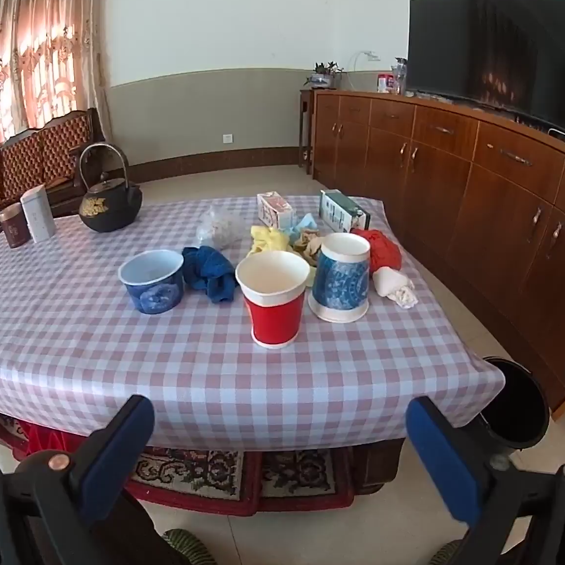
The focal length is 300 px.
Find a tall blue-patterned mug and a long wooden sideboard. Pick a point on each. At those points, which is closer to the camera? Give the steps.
Tall blue-patterned mug: pixel (342, 277), depth ≈ 30.3 cm
Long wooden sideboard: pixel (506, 198), depth ≈ 73.9 cm
Comparison: 30.3 < 73.9
Answer: tall blue-patterned mug
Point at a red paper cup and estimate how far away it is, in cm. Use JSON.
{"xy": [273, 299], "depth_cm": 25.5}
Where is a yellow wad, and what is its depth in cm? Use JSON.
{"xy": [268, 239], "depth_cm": 38.3}
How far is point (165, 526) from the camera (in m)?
0.501
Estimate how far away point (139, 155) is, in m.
2.239
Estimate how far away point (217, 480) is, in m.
0.505
